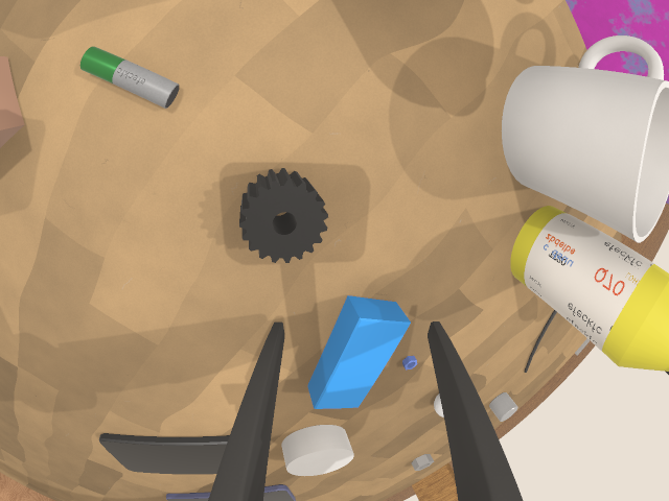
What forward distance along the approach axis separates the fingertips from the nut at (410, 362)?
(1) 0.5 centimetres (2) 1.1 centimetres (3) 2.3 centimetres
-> 3
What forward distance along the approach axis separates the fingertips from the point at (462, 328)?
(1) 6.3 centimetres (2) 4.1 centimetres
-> 2
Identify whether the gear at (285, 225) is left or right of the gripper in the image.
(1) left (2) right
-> 1
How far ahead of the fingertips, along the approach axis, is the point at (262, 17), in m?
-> 0.018 metres
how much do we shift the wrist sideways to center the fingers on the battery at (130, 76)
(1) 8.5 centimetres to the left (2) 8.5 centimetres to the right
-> 1
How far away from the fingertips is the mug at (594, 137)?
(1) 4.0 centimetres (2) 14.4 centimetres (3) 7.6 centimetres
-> 2
